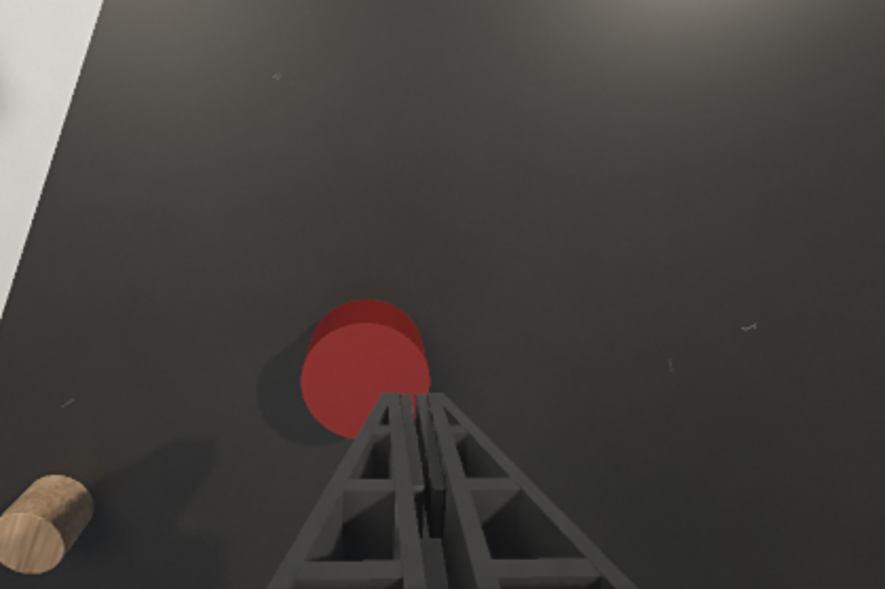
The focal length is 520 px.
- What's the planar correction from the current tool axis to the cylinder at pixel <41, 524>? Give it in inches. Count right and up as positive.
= (-5.3, -3.4)
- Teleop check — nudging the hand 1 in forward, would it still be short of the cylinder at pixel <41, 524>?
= Yep
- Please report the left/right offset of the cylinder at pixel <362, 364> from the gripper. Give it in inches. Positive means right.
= -0.5
